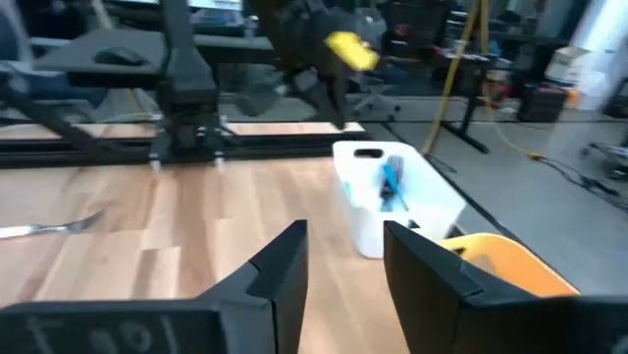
The front-to-back separation from the fork located at (54, 228) back to pixel (609, 253) is 4.8 ft.
In this image, pixel (586, 32) is behind pixel (585, 289) by roughly 8.6 ft.
Looking through the camera, pixel (482, 223) is about 6.5 ft away.
